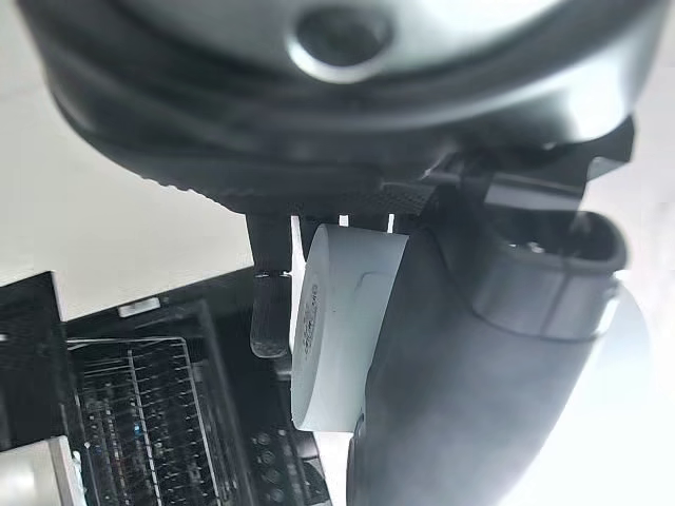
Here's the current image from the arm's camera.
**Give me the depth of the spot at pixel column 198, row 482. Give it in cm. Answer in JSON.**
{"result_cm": 43.0}

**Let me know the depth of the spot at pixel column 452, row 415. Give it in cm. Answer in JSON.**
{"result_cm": 6.4}

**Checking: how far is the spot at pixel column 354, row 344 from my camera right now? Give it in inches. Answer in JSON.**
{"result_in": 3.6}

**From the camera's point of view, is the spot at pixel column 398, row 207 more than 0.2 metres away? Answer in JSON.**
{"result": false}

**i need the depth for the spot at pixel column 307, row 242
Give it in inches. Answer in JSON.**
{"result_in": 5.5}

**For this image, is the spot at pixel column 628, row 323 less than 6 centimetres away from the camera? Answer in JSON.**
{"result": false}

